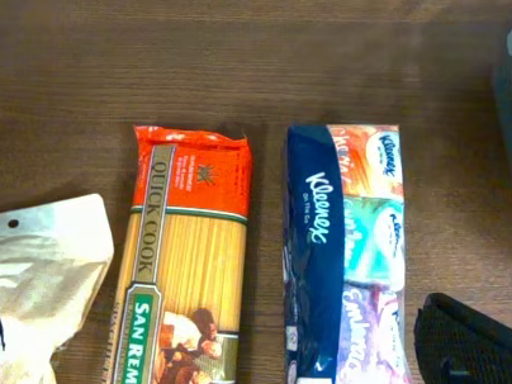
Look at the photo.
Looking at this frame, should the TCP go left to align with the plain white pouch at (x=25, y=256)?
yes

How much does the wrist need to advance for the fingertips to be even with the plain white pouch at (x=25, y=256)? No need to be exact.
16 centimeters

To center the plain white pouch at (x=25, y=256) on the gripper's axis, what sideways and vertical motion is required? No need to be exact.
14 centimeters to the left, then 11 centimeters down

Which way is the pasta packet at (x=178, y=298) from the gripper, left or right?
left

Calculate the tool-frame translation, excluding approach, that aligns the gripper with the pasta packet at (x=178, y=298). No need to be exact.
3 centimeters to the left, then 12 centimeters down

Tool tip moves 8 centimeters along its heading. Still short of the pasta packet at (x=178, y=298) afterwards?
yes

